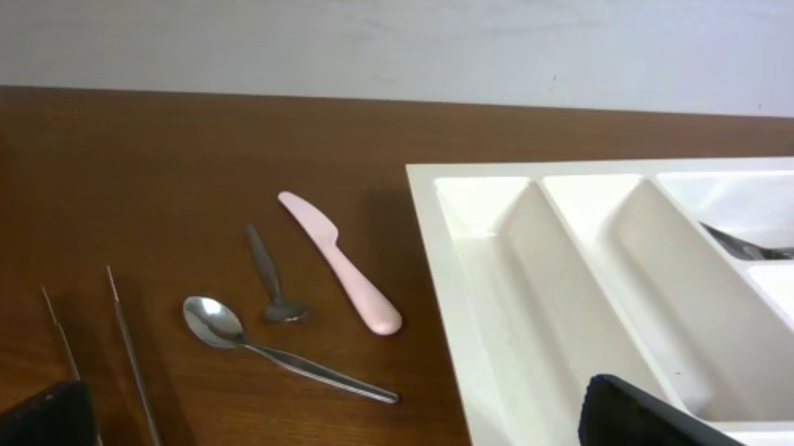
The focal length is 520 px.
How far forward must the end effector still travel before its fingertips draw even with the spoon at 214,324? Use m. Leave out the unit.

0.195

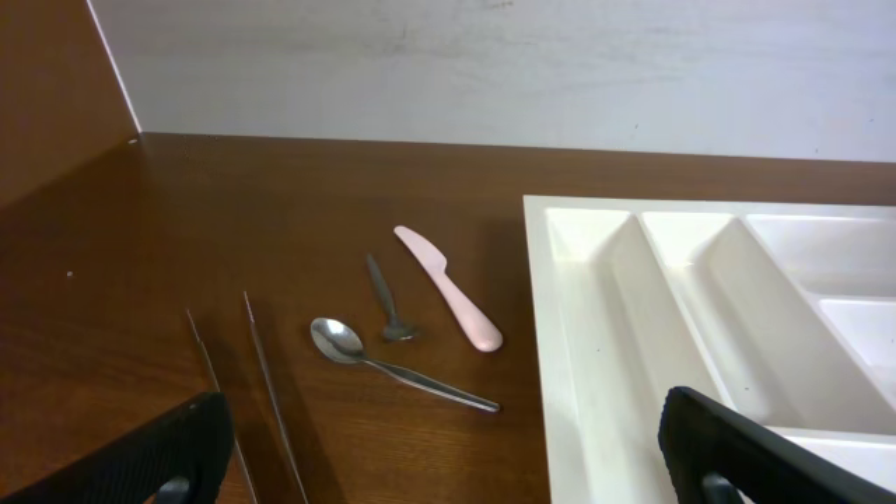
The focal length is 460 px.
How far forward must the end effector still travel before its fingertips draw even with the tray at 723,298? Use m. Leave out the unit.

0.239

